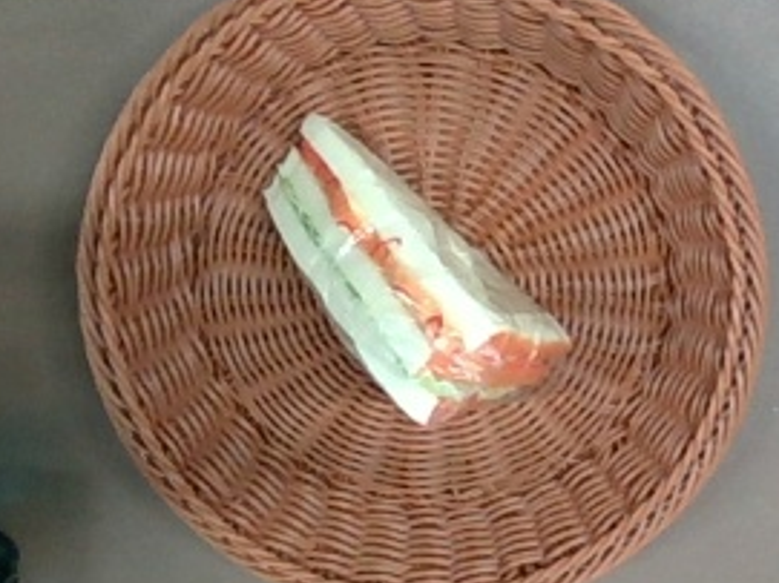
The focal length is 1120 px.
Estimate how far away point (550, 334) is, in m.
0.444
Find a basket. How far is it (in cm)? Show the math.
Position in the image: (191, 414)
Edge pixels: (79, 281), (766, 281)
Apparent span = 766 − 79 = 687 px
True span ≈ 28.9 cm
Distance = focal length × true span / apparent span = 1120 × 28.9 / 687 = 47.1 cm
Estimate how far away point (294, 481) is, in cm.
52.8
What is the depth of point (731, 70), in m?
0.507
